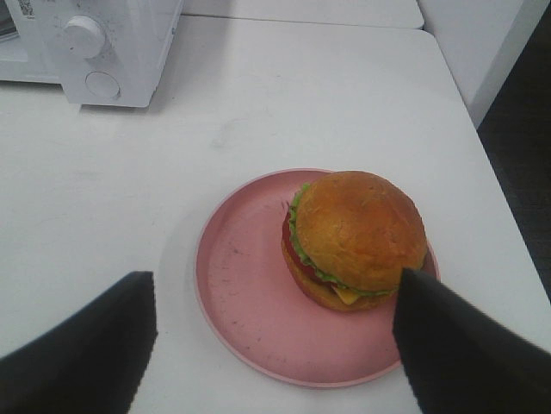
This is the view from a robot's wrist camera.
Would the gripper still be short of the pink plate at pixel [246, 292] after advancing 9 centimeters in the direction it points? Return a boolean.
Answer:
true
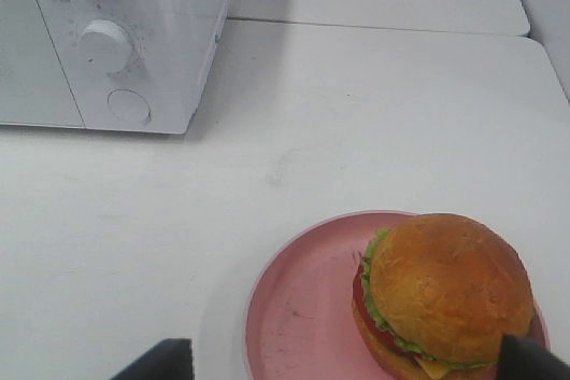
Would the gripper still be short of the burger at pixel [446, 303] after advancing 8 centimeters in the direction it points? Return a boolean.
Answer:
true
